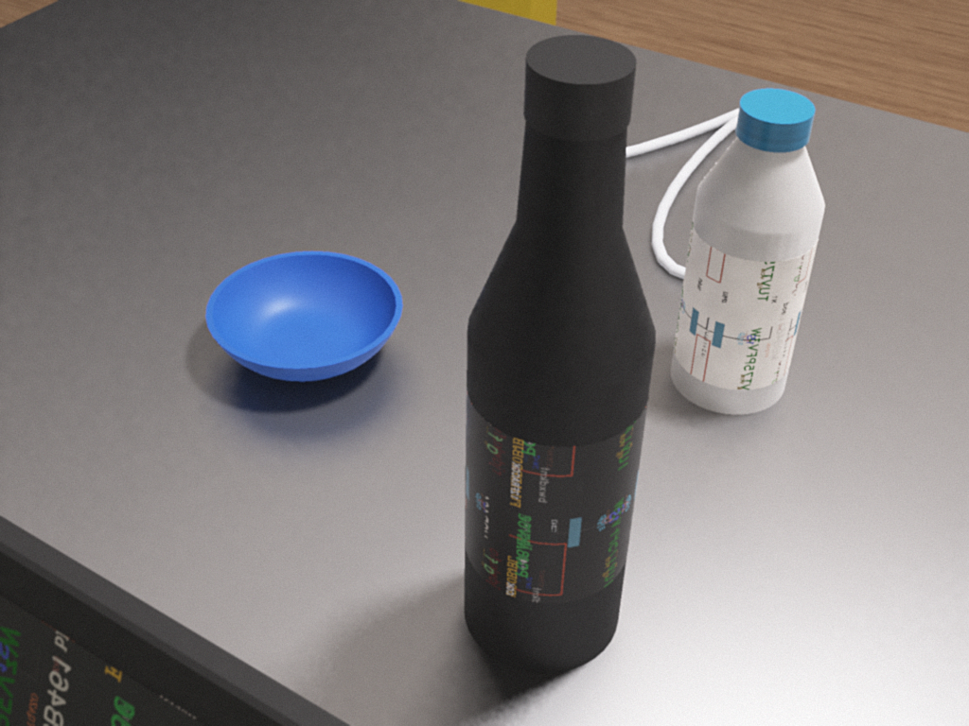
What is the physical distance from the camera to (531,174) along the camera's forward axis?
354mm

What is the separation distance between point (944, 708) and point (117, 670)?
0.341m

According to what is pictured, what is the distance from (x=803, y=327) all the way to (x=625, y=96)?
321 mm

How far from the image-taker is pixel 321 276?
0.628 m

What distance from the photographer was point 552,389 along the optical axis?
1.235 ft

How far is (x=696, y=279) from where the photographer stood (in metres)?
0.548

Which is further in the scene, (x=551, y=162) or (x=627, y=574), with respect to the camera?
(x=627, y=574)

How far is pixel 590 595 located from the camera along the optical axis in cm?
44.1

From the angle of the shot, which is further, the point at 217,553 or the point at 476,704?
the point at 217,553

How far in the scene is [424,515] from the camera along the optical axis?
0.525m

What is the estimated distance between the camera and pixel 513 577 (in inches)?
17.09

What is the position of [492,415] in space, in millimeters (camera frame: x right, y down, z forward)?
(3, 17, 395)

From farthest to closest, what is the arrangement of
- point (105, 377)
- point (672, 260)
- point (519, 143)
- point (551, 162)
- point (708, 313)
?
point (519, 143) → point (672, 260) → point (105, 377) → point (708, 313) → point (551, 162)

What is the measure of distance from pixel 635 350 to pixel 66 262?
389 millimetres

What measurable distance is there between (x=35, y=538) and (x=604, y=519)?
0.227m

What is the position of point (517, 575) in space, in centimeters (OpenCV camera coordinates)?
(1.1, 7.3, 43.3)

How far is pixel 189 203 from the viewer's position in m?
0.708

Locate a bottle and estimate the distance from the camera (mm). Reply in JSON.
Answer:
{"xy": [558, 376], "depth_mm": 375}
